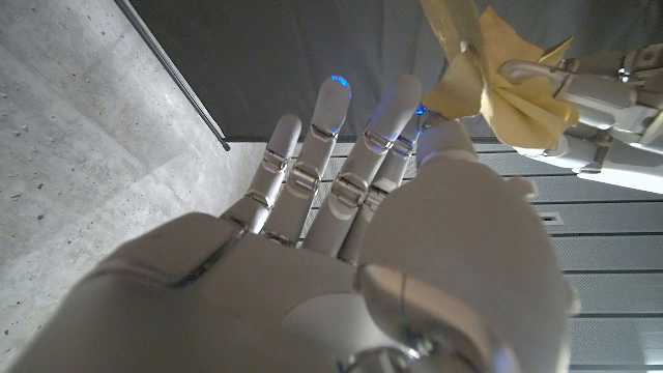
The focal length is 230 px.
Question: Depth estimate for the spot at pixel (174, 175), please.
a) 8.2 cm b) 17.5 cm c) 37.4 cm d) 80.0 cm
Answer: d

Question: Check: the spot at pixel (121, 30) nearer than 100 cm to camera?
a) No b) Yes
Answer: b

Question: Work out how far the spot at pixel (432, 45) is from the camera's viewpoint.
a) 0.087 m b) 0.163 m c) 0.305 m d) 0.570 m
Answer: d

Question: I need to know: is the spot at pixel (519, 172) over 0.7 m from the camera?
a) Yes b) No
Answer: a

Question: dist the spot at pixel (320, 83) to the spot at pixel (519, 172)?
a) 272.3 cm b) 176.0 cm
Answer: b

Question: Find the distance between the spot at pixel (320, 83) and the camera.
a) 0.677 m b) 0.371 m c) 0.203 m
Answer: a

